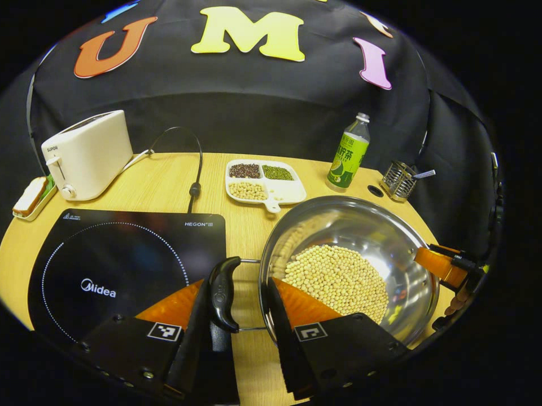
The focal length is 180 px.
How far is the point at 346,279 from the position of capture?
0.201 metres

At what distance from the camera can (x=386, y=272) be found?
8.53 inches

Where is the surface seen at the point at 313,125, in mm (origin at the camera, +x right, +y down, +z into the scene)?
(145, -278, 517)

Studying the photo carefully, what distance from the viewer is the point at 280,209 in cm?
28.9

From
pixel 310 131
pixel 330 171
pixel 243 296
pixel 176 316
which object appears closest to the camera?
pixel 176 316

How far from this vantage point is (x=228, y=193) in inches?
10.81

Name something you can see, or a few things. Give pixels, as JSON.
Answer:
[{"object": "cooktop", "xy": [125, 265]}]

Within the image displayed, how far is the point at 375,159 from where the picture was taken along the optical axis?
1.904 ft

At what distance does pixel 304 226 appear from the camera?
0.216 metres

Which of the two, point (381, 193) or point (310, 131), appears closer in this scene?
point (381, 193)

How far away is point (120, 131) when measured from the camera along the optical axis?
0.859 feet

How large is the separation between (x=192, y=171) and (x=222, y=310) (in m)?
0.314

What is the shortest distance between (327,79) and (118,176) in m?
0.640

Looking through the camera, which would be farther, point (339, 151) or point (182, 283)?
point (339, 151)

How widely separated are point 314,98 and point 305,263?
0.511m

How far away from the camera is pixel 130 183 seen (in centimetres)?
27.1

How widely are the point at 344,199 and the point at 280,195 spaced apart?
0.109m

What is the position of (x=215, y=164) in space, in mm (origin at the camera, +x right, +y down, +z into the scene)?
(-119, -96, 376)
